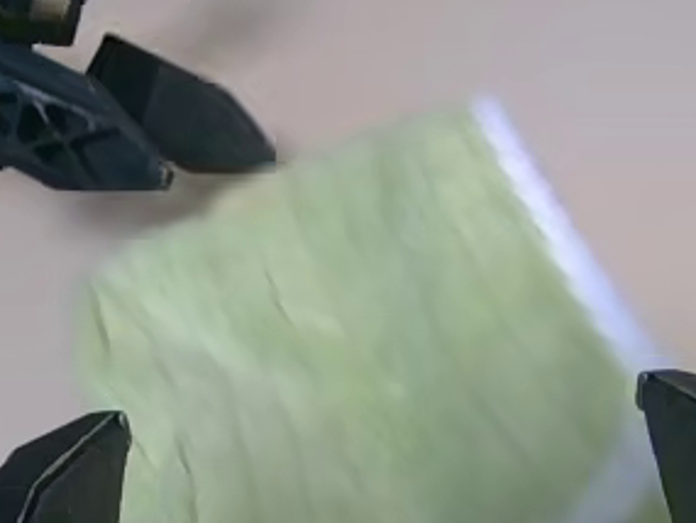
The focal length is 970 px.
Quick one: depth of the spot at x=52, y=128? 278 millimeters
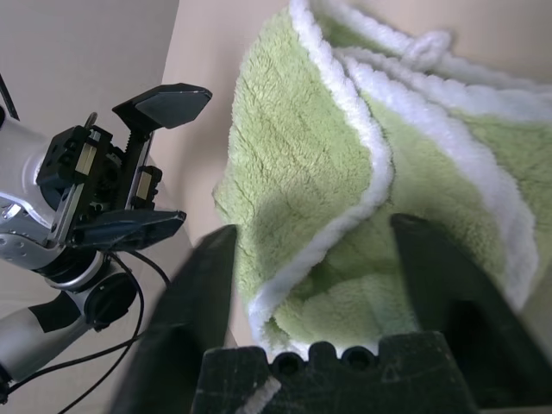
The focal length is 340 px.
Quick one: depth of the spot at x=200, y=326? 82 millimeters
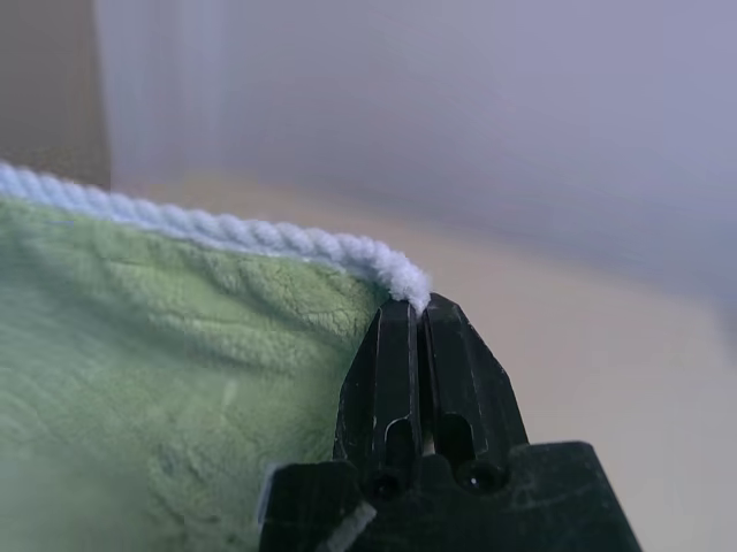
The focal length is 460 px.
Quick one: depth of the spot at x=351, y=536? 63 millimeters
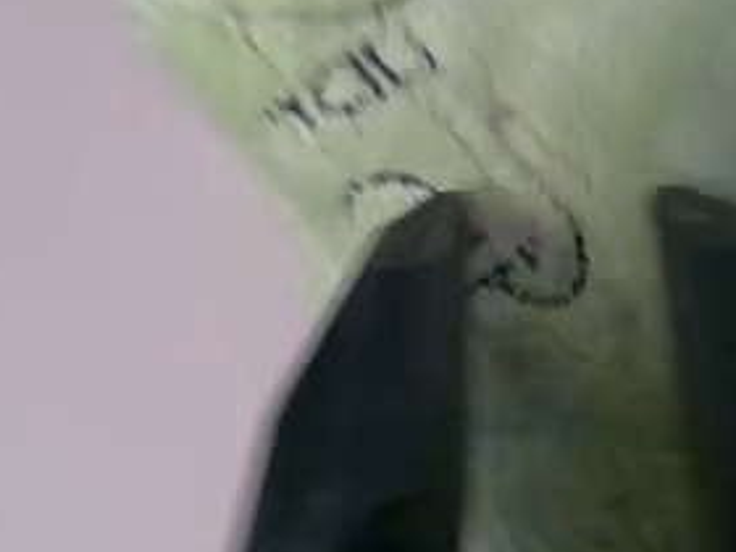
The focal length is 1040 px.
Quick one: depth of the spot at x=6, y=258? 210 millimeters
